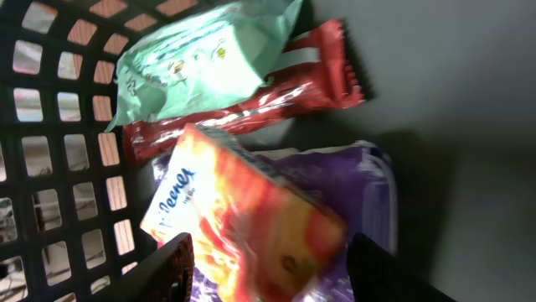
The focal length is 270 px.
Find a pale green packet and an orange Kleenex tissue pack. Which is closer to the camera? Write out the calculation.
Pale green packet: at (194, 68), depth ≈ 14.7 cm
Orange Kleenex tissue pack: at (269, 236), depth ≈ 9.7 cm
Depths: 9.7 < 14.7
Closer to the camera: orange Kleenex tissue pack
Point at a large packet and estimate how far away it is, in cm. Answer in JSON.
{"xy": [313, 80], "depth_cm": 14.7}
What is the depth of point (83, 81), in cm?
19.5
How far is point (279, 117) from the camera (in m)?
0.167
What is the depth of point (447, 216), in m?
0.141
